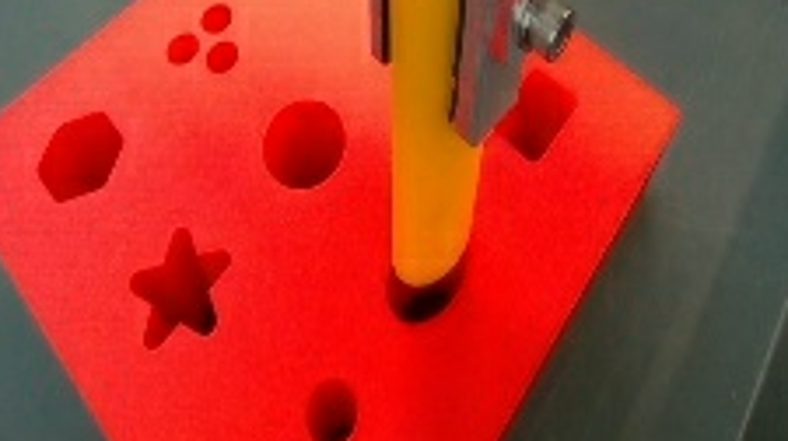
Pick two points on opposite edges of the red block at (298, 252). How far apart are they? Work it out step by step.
True size ≈ 23.4 cm
Opposite edges: (51, 74), (516, 410)
Apparent size = √((516 − 51)² + (410 − 74)²) = 574 px
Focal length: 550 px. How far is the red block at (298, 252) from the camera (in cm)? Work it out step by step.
Depth = focal length × true size / apparent size = 550 × 23.4 / 574 = 22.4 cm
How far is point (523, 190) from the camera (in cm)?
22.8
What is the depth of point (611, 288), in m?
0.264
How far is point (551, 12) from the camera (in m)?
0.112
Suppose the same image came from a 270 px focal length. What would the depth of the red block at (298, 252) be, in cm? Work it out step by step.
Depth = focal length × true size / apparent size = 270 × 23.4 / 574 = 11.0 cm
